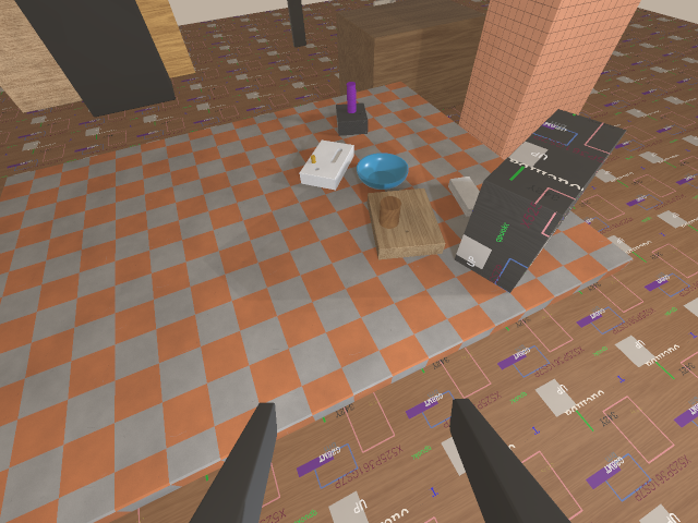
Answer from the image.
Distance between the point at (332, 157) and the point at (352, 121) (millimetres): 119 millimetres
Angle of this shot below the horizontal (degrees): 52 degrees
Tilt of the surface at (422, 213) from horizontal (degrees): 0 degrees
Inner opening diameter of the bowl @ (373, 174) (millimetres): 86 millimetres
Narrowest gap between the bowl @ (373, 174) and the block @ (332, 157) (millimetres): 26 millimetres
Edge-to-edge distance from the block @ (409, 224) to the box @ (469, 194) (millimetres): 53 millimetres
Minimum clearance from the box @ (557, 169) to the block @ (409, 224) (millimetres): 19 millimetres
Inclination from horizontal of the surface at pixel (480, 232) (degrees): 90 degrees
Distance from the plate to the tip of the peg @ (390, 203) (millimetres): 36 millimetres
